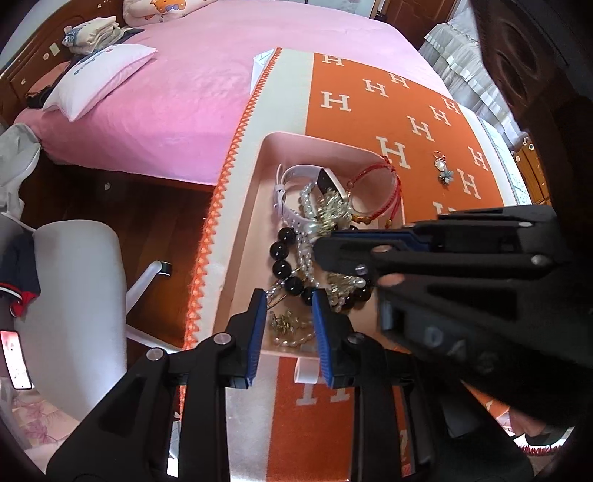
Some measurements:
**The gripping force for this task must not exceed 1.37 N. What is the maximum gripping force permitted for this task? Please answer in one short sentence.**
The maximum permitted gripping force is 1.37 N.

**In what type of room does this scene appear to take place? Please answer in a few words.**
A bedroom

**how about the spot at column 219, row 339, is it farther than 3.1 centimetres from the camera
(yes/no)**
yes

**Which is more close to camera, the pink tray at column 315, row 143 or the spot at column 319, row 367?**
spot at column 319, row 367

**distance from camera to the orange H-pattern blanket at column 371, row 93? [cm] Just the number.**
33.0

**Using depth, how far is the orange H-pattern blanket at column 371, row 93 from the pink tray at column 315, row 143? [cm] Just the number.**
24.1

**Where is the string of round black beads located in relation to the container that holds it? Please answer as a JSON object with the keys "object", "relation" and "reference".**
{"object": "black bead string", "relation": "in", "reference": "pink tray"}

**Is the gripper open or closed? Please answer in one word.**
Open

